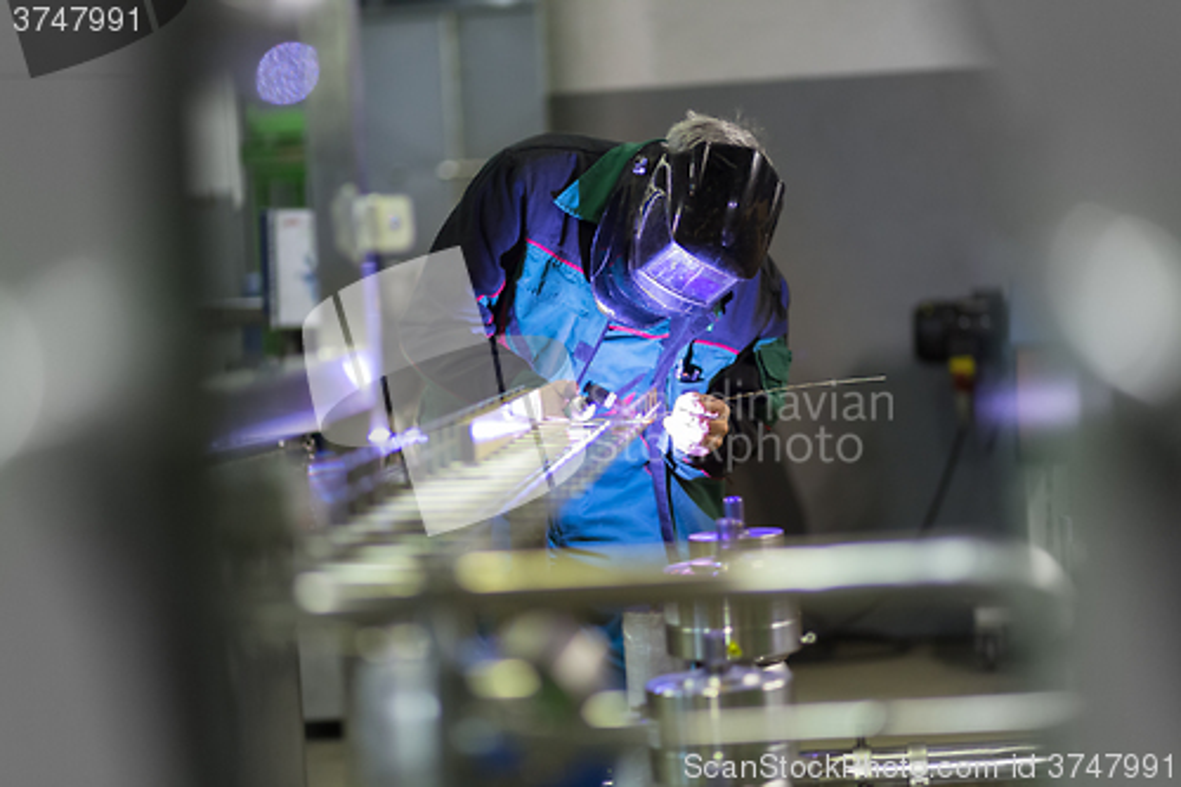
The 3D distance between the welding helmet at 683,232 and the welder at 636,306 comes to 0.25 metres.
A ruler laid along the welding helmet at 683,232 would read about 0.34 metres.
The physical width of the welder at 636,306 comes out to 0.53 metres.
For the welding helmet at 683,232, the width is 0.24 metres.
